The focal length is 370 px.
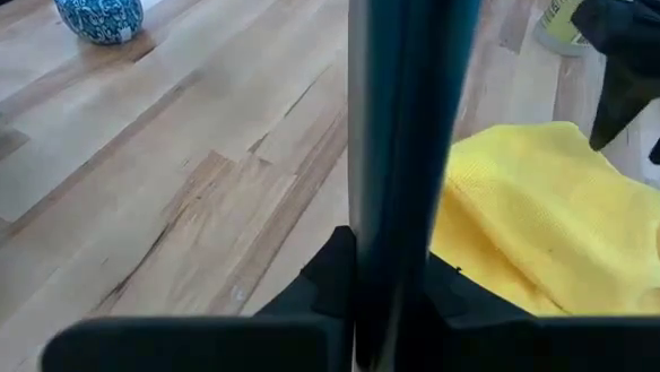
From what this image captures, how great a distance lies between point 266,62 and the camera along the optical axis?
34.2cm

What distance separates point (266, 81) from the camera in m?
0.327

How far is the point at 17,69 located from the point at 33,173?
11.1 centimetres

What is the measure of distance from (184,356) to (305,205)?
0.227 metres

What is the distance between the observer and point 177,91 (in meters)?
0.307

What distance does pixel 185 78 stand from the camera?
316 millimetres

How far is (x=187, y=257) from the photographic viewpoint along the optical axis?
231 millimetres

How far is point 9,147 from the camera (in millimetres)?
257

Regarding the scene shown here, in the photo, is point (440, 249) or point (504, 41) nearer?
point (440, 249)

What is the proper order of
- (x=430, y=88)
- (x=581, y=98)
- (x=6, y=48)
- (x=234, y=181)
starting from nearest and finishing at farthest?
(x=430, y=88) → (x=234, y=181) → (x=6, y=48) → (x=581, y=98)

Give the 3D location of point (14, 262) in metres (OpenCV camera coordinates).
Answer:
(-0.184, 0.045, 0.216)

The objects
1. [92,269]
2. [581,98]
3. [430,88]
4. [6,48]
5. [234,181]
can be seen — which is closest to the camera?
[430,88]

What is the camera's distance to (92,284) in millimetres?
215

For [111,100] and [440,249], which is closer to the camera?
[440,249]

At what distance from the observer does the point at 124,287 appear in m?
0.216

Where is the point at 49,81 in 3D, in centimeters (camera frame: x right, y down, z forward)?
(-22.5, -8.3, 29.4)

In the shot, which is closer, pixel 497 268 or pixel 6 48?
pixel 497 268

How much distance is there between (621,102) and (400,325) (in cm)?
27.8

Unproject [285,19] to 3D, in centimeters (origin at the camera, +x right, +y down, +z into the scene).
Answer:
(-4.7, -17.5, 38.3)

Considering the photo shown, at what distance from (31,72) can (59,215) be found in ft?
0.472

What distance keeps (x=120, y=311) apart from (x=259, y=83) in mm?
208

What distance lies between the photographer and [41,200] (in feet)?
0.783

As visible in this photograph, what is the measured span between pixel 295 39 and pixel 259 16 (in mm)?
51
